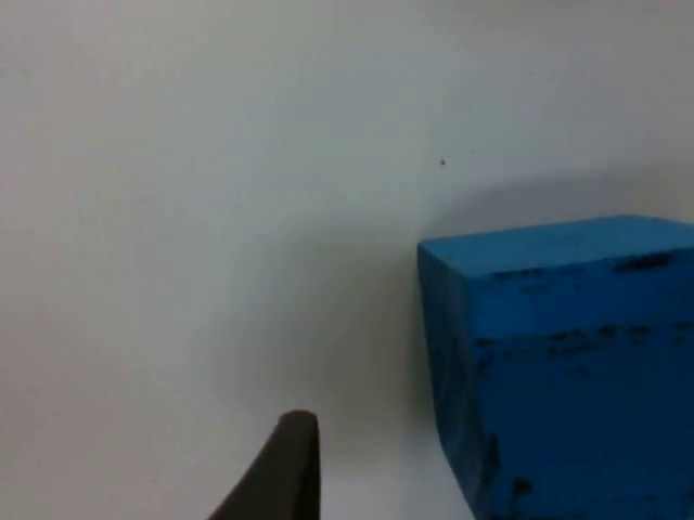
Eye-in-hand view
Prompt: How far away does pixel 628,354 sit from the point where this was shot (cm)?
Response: 10.3

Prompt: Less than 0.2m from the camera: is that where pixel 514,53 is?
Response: Yes.

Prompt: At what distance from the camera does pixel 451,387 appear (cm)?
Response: 12.5

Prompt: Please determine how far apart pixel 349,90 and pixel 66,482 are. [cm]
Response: 11.0

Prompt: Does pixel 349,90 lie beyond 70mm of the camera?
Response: Yes.

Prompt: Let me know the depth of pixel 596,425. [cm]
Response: 10.5

